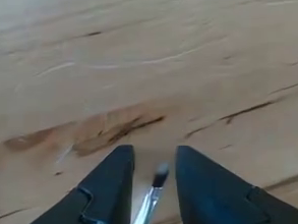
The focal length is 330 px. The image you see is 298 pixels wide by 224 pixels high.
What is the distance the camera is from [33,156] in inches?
3.85

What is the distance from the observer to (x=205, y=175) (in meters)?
0.083

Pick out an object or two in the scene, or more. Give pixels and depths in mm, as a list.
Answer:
- thin brush [143,208]: 112 mm

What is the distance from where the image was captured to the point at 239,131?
0.106m

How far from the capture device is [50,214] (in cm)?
6.2

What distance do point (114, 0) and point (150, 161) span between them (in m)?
0.050

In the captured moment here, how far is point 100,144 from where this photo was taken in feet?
0.328

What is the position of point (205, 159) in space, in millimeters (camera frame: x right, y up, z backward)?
(15, -13, -95)

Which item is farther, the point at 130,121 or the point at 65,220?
the point at 130,121

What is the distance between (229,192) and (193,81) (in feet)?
0.115

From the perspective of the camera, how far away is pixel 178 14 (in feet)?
0.288

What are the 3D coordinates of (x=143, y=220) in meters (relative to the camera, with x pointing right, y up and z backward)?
(-0.002, -0.037, -0.113)

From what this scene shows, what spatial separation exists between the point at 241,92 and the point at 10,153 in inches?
2.80

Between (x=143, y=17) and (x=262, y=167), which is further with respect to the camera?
(x=262, y=167)

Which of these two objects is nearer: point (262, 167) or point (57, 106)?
point (57, 106)

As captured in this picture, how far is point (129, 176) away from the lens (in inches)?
3.46

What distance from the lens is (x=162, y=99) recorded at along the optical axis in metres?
0.097
